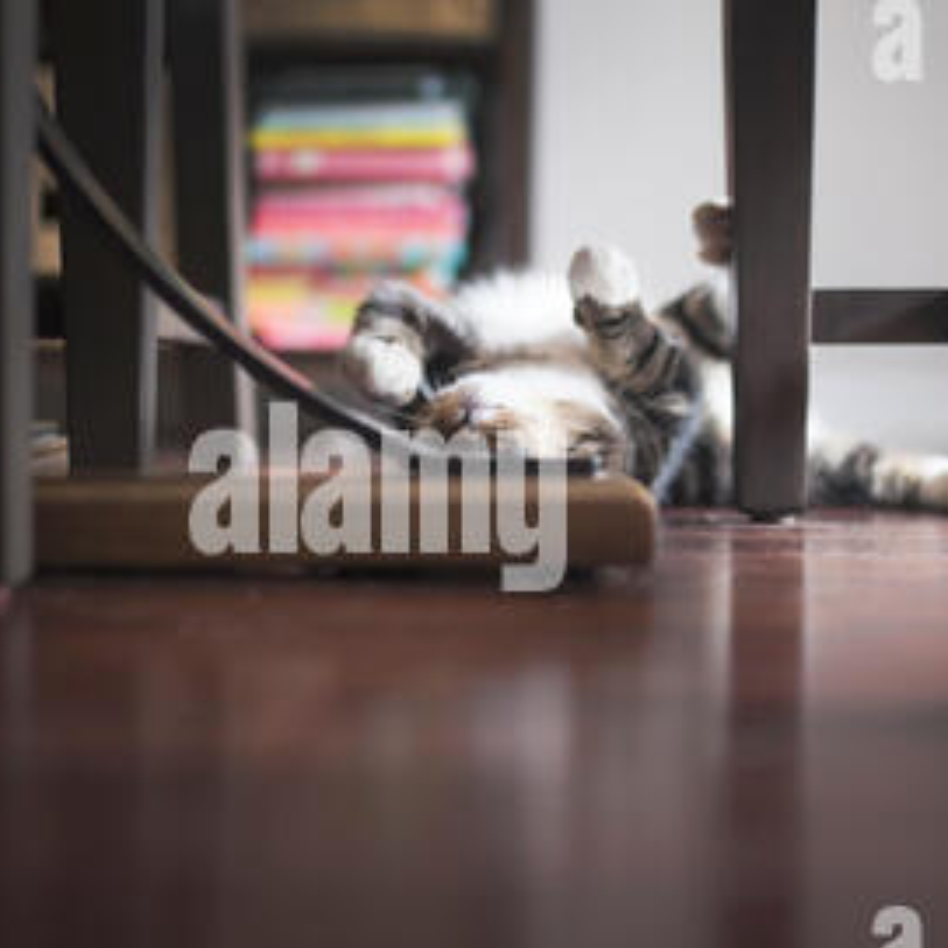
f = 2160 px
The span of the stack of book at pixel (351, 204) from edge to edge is 27.2 centimetres.
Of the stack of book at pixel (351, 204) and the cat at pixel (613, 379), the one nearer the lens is the cat.
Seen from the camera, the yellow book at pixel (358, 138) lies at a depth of 239.3 centimetres.
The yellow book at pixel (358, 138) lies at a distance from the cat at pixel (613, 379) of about 92.7 centimetres.
